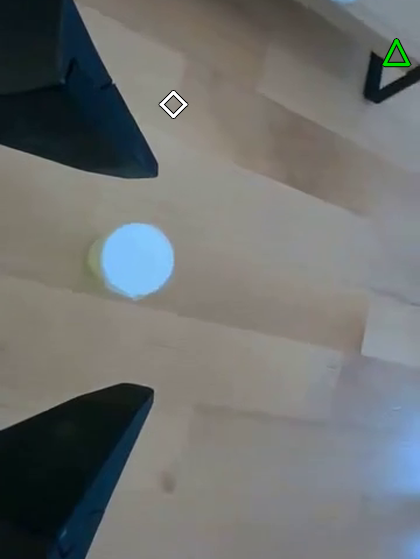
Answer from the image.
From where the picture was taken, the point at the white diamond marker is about 20.0cm away.
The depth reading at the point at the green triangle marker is 21.0cm.
